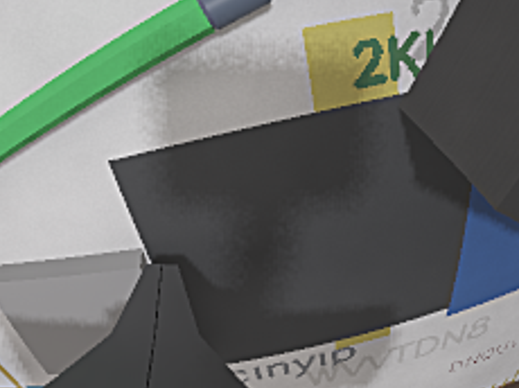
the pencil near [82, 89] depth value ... 0.09 m
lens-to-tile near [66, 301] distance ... 0.12 m
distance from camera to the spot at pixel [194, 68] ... 0.10 m
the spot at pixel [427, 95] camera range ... 0.10 m
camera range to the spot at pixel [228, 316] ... 0.15 m
